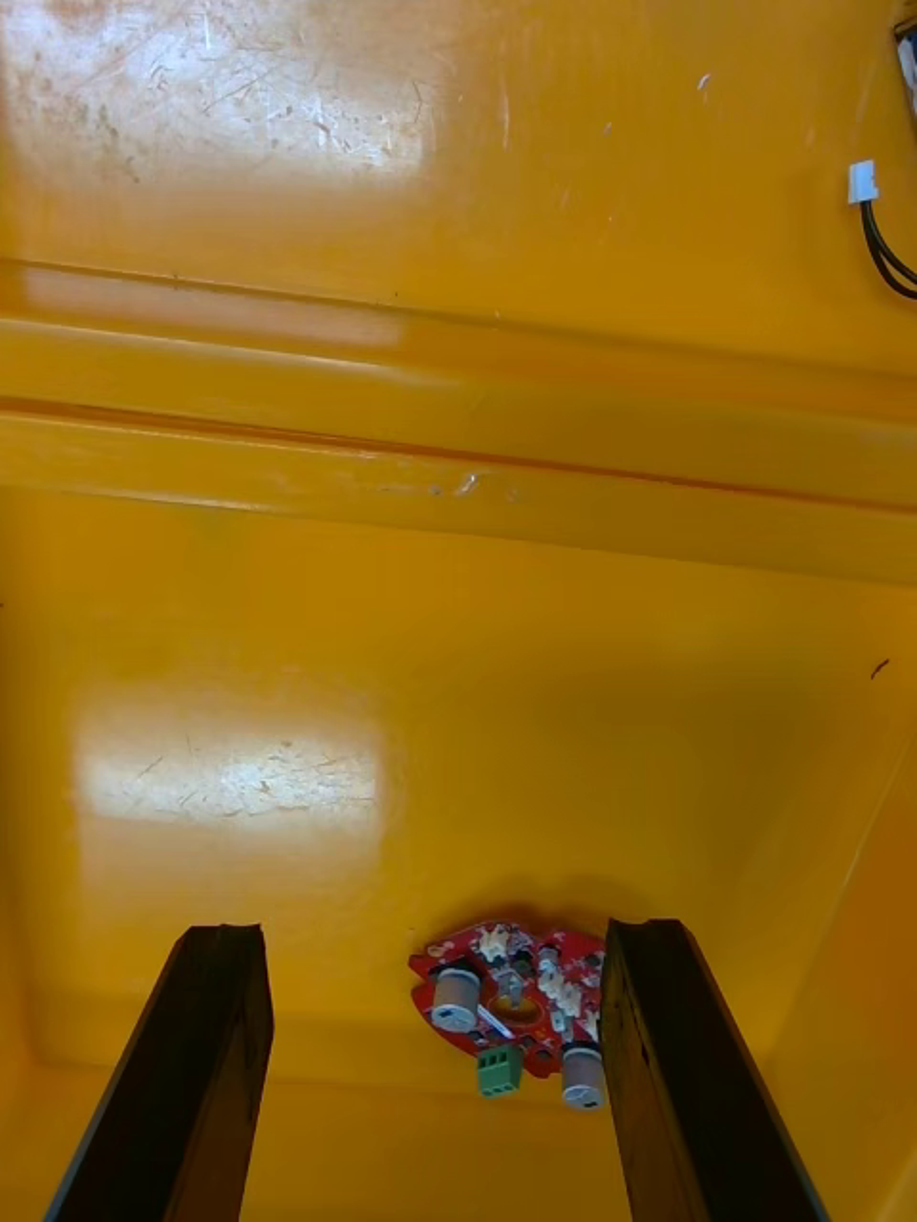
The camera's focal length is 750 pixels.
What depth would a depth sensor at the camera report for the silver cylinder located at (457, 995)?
Around 26.2 cm.
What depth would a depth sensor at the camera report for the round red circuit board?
Around 26.7 cm.
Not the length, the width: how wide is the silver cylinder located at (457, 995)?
Something like 1.6 cm.
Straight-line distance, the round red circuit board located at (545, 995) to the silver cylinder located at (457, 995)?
It comes to 3.2 cm.
